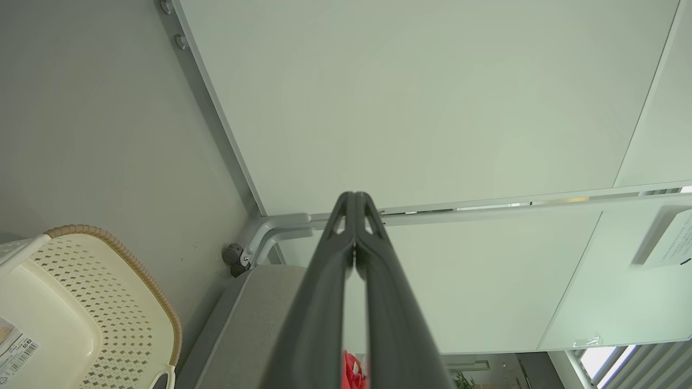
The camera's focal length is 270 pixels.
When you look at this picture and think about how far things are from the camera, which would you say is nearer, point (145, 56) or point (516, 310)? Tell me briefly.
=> That would be point (145, 56).
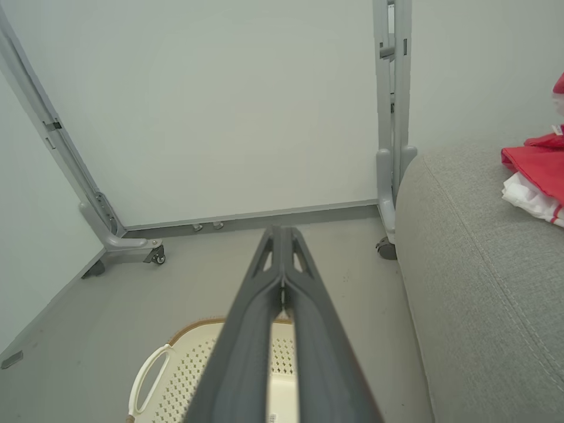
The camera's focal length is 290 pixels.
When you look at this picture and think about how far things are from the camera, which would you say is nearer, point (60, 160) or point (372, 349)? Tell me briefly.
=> That would be point (372, 349).
